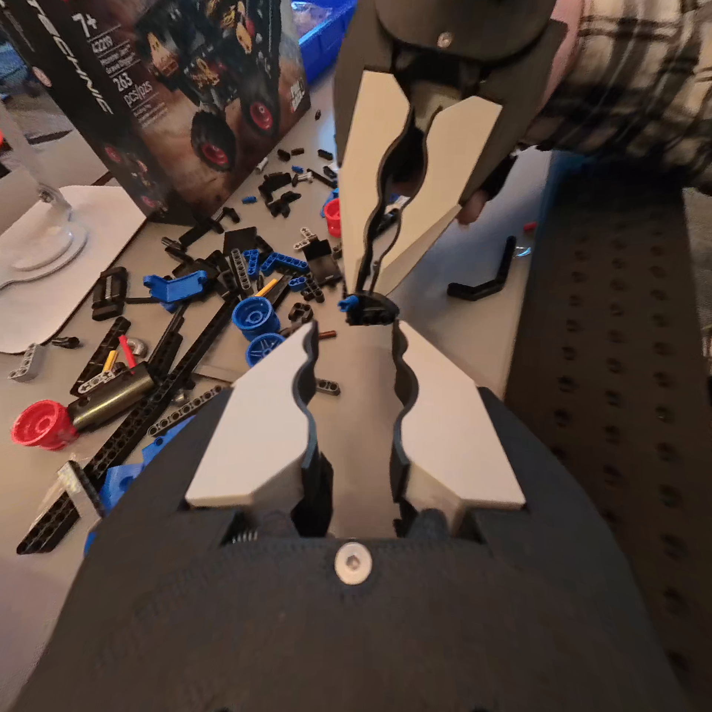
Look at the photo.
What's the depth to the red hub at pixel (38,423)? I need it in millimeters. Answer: It's 204 millimeters away.
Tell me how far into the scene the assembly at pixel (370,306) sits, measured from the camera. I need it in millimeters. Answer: Roughly 139 millimeters.
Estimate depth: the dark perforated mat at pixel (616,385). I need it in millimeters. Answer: Approximately 169 millimeters.
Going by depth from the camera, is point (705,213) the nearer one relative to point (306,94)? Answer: no
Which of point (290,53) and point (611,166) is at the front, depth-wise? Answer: Point (611,166).
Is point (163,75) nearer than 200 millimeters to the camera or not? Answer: no
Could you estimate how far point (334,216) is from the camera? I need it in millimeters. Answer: The camera is 278 millimeters from point (334,216).
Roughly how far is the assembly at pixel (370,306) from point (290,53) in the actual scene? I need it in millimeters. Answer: Best guess: 408 millimeters.
